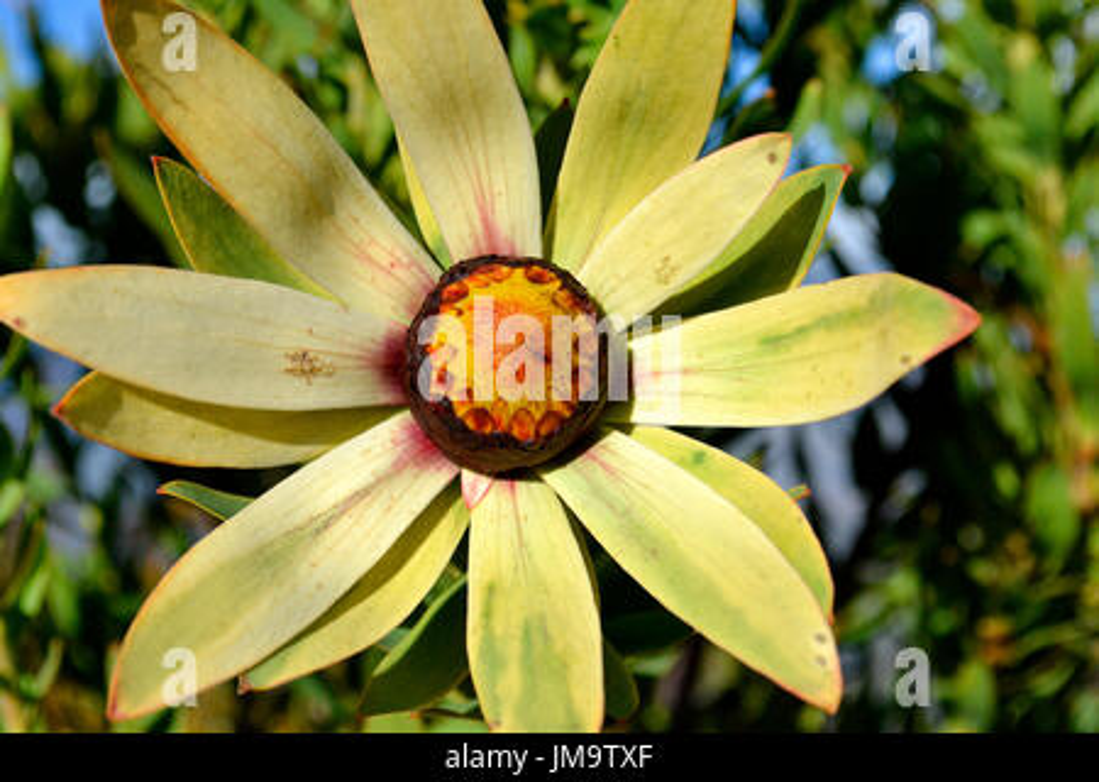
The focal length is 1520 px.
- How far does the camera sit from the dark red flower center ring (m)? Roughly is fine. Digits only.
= 0.14
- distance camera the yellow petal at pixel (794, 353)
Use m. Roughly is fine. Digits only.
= 0.14
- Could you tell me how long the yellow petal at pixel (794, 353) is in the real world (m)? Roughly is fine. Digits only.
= 0.03
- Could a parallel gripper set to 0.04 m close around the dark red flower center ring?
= Yep.
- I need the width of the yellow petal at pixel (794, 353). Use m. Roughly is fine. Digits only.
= 0.01
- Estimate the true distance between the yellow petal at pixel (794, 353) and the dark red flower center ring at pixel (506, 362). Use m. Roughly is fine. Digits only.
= 0.03
